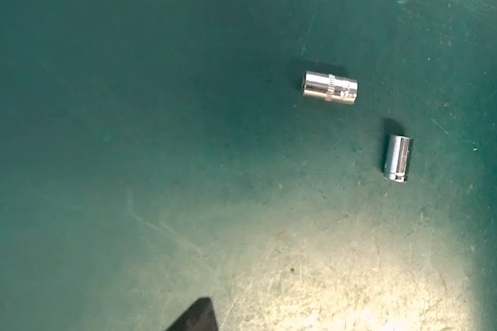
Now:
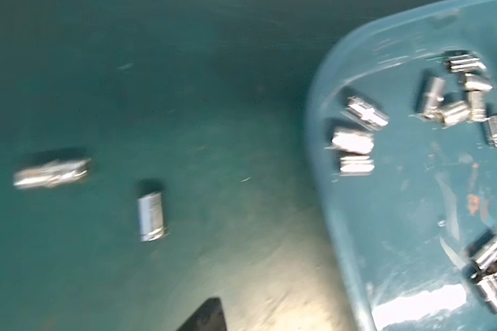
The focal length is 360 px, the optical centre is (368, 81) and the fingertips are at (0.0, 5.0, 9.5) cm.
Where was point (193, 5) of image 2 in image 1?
out of view
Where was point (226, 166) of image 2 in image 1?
[461, 130]
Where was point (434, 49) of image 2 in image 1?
out of view
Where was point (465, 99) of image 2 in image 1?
out of view
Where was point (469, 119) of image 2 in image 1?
out of view
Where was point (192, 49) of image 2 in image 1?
[459, 4]
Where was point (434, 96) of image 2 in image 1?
out of view
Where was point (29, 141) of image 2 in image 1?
[308, 48]
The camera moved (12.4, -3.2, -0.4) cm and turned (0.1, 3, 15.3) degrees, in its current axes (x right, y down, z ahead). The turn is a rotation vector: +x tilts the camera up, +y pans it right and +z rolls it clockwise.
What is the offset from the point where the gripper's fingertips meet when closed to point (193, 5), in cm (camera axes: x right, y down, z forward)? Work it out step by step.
Same point in image 1: out of view, so can't triangulate
Depth by eye: about 20.1 cm
Right of the camera: about -9.8 cm
Down from the camera: about -4.0 cm
From the fingertips = (right, down, depth) - fingertips = (-9.8, -4.0, 20.1) - (0.0, 5.0, 9.5) = (-9.8, -9.0, 10.6) cm
Would the fingertips close on that exact spot? no
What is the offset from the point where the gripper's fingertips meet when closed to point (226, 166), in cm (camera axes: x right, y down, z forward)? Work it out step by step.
Same point in image 1: (461, 130)
Lens distortion: small
Corrected for the turn = (461, 130) rotated by (-0.1, -3, -15.3) degrees = (451, 107)
Parallax in x = 451 - 226 = 225 px
Pixels from centre = 451 - 368 = 83 px
Depth = (focal length * move right - pixels from centre * move ahead) / parallax = (360 * 12.4 - 83 * (-0.4)) / 225 = (4464 - (-33.2)) / 225 = 4497.2 / 225 = 20.0 cm
Right of the camera: about -7.9 cm
Down from the camera: about 4.4 cm
From the fingertips = (right, down, depth) - fingertips = (-7.9, 4.4, 20.0) - (0.0, 5.0, 9.5) = (-7.9, -0.6, 10.5) cm
Would the fingertips close on that exact spot? no
